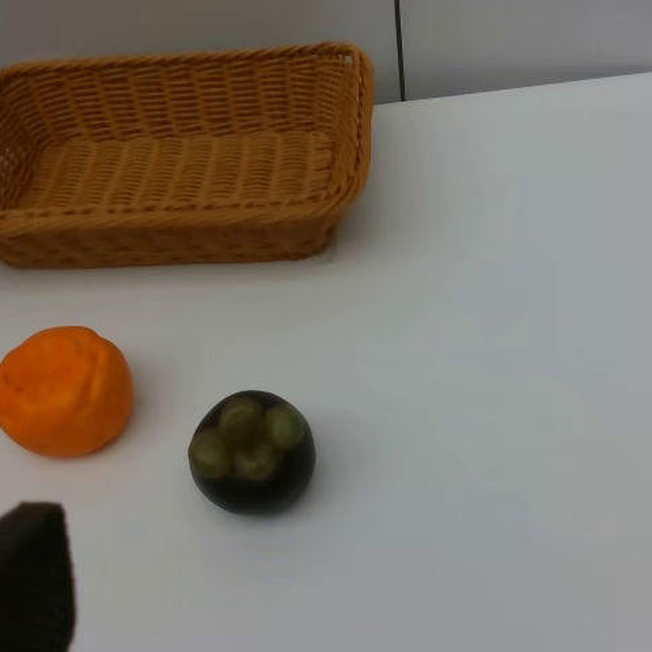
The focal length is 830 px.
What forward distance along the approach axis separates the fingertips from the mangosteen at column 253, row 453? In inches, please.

About 9.3 inches.

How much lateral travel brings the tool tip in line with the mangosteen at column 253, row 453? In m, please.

From here, 0.045 meters left.

